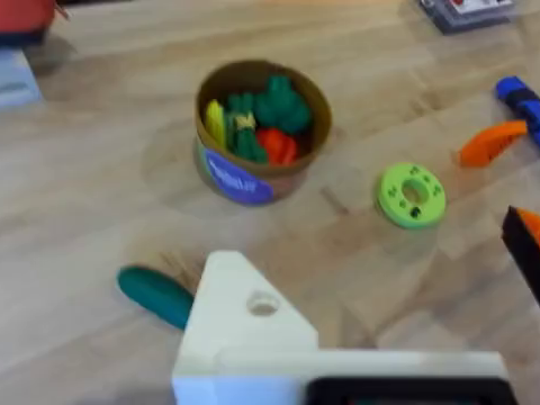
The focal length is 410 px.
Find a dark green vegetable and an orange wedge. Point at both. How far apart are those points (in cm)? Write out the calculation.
Dark green vegetable: at (155, 295), depth: about 36.6 cm
Orange wedge: at (492, 141), depth: about 55.0 cm
Difference in the image plane: about 41.5 cm
Depth difference = 55.0 - 36.6 = 18.4 cm
Straight-line distance = sqrt(difference in the image plane^2 + depth difference^2) = sqrt(41.5^2 + 18.4^2) = 45.4 cm
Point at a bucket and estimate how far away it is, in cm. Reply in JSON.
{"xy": [257, 129], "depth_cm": 45.1}
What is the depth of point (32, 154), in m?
0.42
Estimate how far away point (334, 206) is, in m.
0.50
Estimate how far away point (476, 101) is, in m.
0.67
